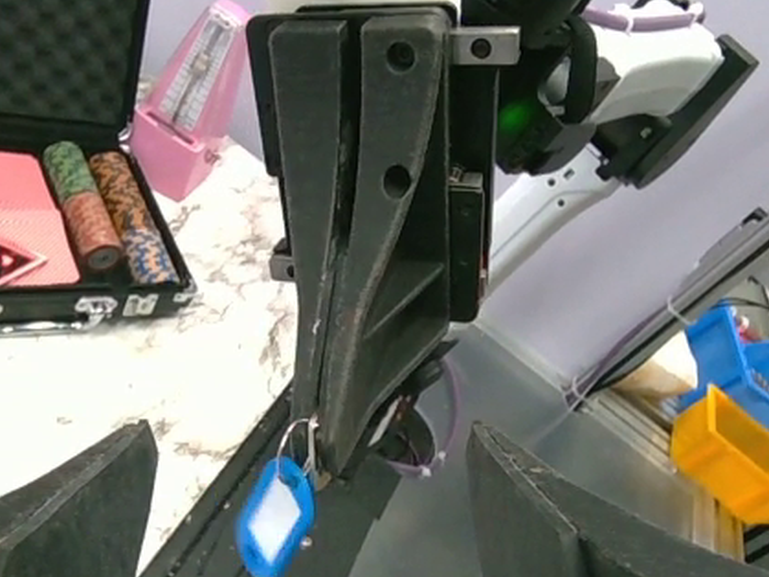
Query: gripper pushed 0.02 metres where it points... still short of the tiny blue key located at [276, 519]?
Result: No.
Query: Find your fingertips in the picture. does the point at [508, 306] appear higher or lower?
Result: Higher.
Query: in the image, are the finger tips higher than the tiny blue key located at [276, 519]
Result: Yes.
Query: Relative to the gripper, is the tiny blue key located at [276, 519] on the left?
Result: Yes.
